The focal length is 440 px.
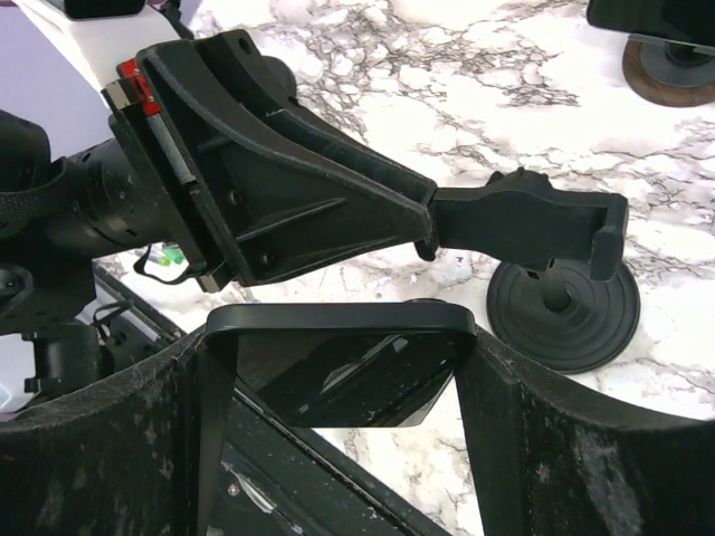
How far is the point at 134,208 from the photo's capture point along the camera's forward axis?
7.78 inches

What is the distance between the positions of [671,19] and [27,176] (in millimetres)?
397

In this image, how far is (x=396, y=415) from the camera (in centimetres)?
16.3

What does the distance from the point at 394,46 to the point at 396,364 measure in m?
0.44

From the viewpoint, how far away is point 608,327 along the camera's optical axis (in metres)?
0.33

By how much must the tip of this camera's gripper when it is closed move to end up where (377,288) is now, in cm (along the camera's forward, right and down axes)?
(27.9, 2.2, -0.2)

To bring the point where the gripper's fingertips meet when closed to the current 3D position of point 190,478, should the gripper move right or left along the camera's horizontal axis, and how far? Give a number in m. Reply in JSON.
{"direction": "left", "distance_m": 0.035}

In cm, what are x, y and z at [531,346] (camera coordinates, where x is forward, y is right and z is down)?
(35.0, 13.6, 6.1)

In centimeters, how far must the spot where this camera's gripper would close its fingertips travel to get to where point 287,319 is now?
4.5

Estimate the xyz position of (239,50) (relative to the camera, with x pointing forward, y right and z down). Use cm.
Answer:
(18.9, -5.3, -9.6)

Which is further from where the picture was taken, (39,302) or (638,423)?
(39,302)

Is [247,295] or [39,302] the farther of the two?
[247,295]

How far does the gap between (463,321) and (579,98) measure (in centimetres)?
35.9

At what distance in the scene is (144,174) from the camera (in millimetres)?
174

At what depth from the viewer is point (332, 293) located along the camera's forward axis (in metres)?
0.45

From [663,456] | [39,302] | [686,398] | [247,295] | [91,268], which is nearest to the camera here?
[663,456]

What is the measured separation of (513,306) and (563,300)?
0.04 meters

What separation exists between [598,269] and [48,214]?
0.811 feet

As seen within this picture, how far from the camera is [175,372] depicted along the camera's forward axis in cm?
9.8

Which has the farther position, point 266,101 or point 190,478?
point 266,101

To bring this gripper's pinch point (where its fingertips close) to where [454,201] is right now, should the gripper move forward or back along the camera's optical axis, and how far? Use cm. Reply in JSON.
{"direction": "forward", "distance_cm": 3.0}

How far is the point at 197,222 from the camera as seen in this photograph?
0.608 feet

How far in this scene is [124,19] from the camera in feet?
0.58

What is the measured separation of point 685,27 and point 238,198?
324 mm

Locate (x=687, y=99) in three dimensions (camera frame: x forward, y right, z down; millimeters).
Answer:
(342, 258, -135)

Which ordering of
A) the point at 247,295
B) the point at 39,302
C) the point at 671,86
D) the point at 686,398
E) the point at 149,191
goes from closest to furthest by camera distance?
the point at 149,191, the point at 39,302, the point at 686,398, the point at 671,86, the point at 247,295

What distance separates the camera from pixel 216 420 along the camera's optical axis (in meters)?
0.12
